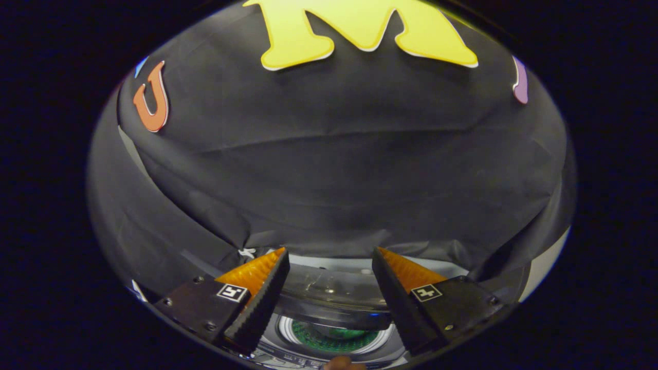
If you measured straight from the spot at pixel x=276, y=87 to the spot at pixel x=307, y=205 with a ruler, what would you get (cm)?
31.7

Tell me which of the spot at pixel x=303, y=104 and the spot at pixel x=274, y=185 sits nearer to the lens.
spot at pixel x=303, y=104

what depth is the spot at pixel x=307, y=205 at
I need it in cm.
41.0

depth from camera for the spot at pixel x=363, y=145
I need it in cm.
31.0

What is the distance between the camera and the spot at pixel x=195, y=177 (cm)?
39.5

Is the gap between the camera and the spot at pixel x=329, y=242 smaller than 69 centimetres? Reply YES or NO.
YES

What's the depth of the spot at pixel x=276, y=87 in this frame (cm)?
22.9

